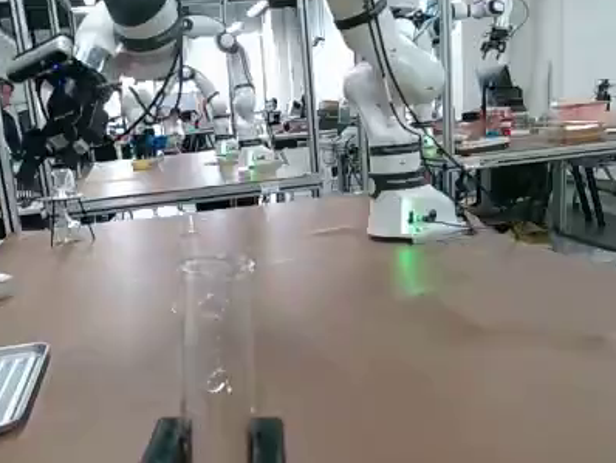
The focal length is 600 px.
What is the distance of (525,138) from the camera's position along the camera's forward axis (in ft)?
11.184

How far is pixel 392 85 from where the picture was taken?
1.253 metres

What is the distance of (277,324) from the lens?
0.886 m

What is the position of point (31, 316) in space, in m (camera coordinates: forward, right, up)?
(0.995, -0.478, -0.147)

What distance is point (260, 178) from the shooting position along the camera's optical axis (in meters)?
2.777

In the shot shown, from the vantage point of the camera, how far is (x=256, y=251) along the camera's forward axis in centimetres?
133.7

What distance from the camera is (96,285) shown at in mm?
1155

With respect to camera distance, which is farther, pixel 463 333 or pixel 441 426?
pixel 463 333

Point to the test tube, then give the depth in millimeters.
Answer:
(217, 339), 137 millimeters

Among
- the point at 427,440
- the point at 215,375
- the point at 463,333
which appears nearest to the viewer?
the point at 215,375

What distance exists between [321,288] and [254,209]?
34.42 inches

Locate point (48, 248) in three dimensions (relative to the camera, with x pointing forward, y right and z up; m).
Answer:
(1.555, -0.696, -0.045)

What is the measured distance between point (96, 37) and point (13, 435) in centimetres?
55.4

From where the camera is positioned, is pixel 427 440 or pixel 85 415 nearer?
pixel 427 440

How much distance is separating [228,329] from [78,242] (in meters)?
1.578

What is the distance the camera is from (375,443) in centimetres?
56.1

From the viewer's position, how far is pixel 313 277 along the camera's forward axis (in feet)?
3.650

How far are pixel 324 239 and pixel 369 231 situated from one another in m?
0.105
